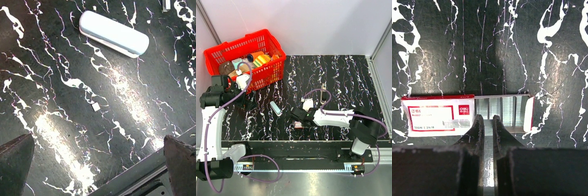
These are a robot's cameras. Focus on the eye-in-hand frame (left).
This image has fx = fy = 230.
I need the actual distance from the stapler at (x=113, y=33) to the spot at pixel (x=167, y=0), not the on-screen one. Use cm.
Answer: approx 12.2 centimetres
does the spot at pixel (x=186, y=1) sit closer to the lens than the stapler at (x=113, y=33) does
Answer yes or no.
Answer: No.
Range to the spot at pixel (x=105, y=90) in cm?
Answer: Close to 37.4 centimetres.
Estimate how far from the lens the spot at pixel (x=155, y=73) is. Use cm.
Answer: Roughly 38.2 centimetres from the viewpoint.
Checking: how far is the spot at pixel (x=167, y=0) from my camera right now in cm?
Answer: Around 37.0 centimetres.
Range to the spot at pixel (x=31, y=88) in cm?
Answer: The depth is 36.0 centimetres.
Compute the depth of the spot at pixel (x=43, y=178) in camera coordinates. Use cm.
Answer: I'd say 37.0 centimetres.
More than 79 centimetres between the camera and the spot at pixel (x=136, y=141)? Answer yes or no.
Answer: No.
